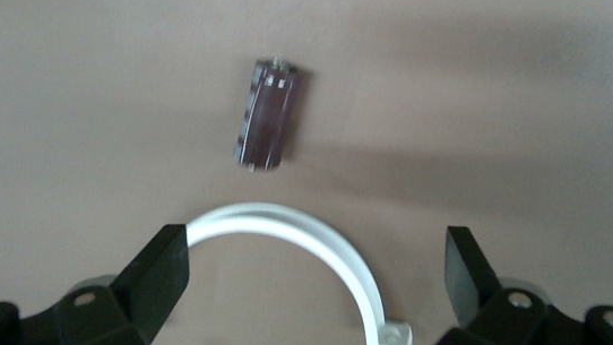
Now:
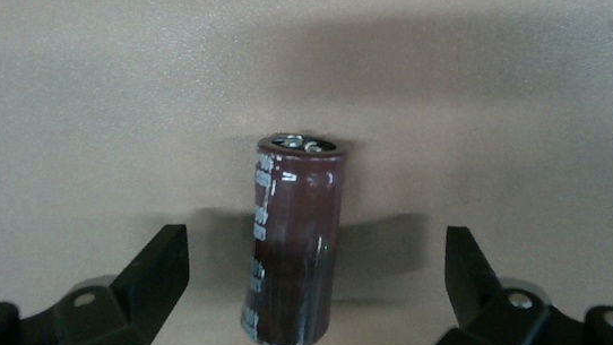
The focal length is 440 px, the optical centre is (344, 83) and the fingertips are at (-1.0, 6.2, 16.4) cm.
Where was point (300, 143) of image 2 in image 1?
[278, 66]
